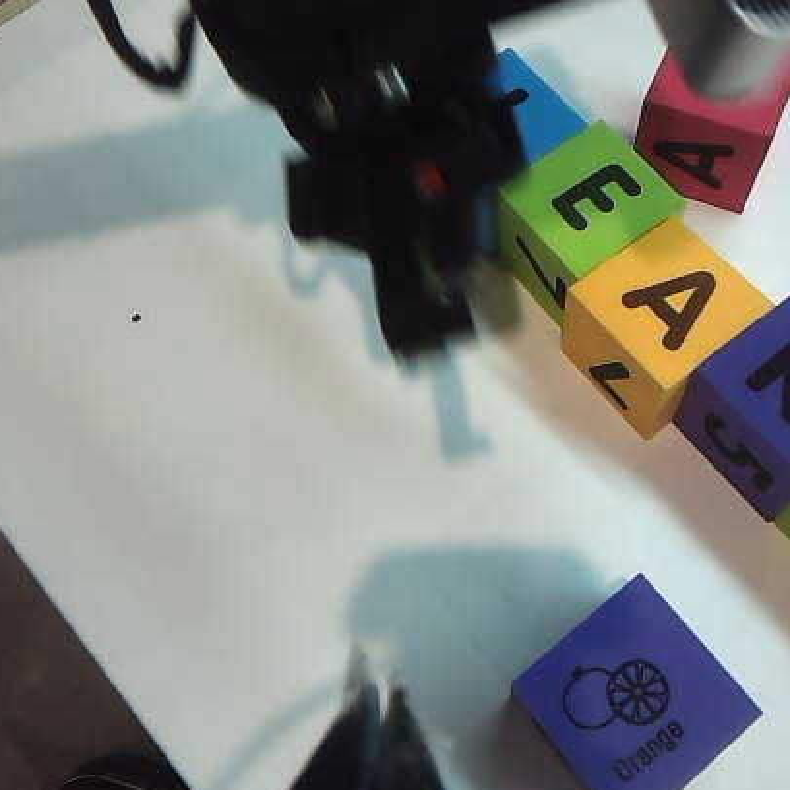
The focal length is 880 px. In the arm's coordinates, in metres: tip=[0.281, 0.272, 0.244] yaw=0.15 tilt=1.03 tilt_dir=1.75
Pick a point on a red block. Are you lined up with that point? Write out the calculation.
Red block: pixel (707, 146)
Going straight down, the gripper lands at: (466, 786)
Gap right in the image ~ 0.091 m
Gap up in the image ~ 0.228 m
Image right, in the arm's axes = (cos(yaw), sin(yaw)) = (cos(0.15), sin(0.15)) = (0.989, 0.149)
Image up, in the arm's axes = (-sin(yaw), cos(yaw)) = (-0.149, 0.989)
Move = gap right * image right + gap up * image up = 0.091 * (0.989, 0.149) + 0.228 * (-0.149, 0.989) = (0.056, 0.239) m
Target = tip + move = (0.281, 0.272) + (0.056, 0.239) = (0.337, 0.511) m
Length of the move = sqrt(0.056**2 + 0.239**2) = 0.245 m
Lined up (within 0.02 m)? 0.245 >= 0.02, so no
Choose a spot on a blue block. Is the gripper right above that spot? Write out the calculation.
Blue block: pixel (548, 119)
Going straight down, the gripper lands at: (466, 786)
Gap right in the image ~ 0.029 m
Gap up in the image ~ 0.229 m
Image right, in the arm's axes = (cos(yaw), sin(yaw)) = (cos(0.15), sin(0.15)) = (0.989, 0.149)
Image up, in the arm's axes = (-sin(yaw), cos(yaw)) = (-0.149, 0.989)
Move = gap right * image right + gap up * image up = 0.029 * (0.989, 0.149) + 0.229 * (-0.149, 0.989) = (-0.005, 0.231) m
Target = tip + move = (0.281, 0.272) + (-0.005, 0.231) = (0.276, 0.503) m
Length of the move = sqrt((-0.005)**2 + 0.231**2) = 0.231 m
Lined up (within 0.02 m)? 0.231 >= 0.02, so no
